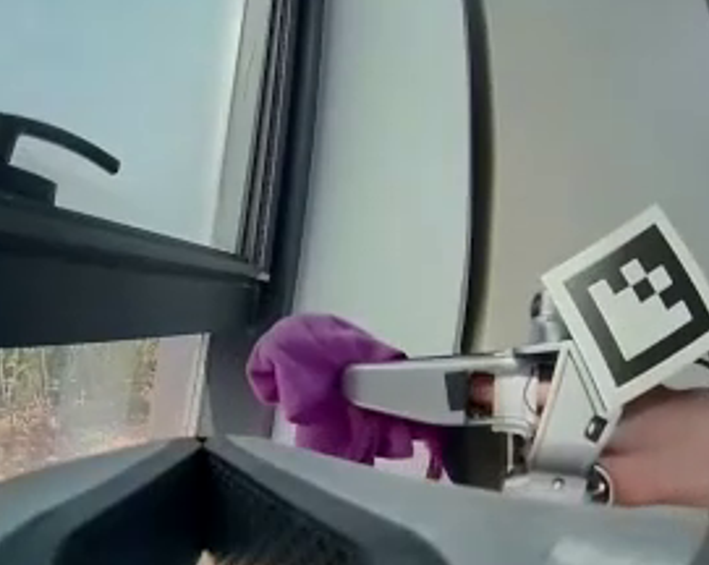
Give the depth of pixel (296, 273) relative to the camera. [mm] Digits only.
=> 644
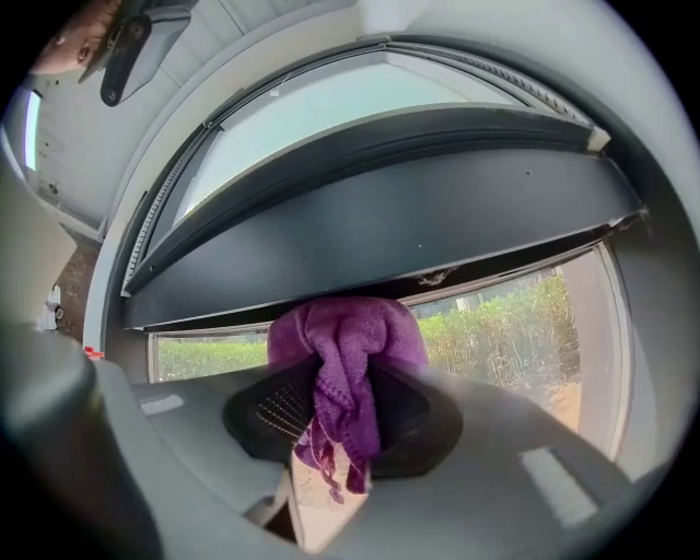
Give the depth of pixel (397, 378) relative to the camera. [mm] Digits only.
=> 67
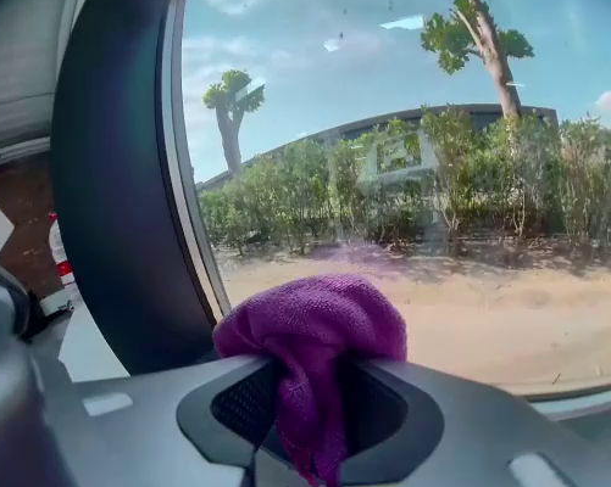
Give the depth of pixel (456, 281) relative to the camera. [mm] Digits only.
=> 543
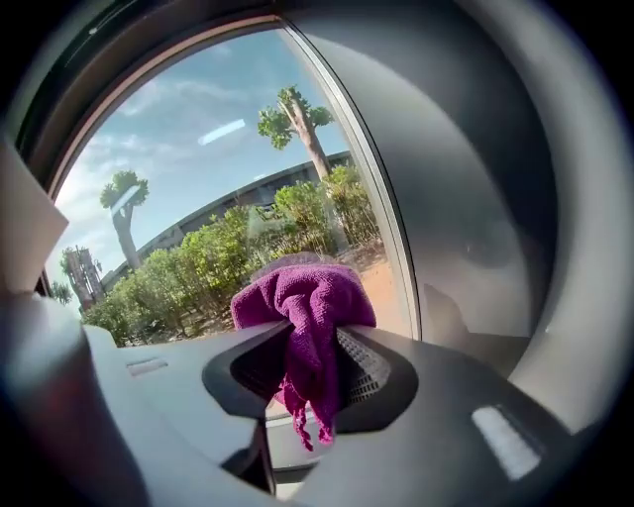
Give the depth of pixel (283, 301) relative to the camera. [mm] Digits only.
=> 98
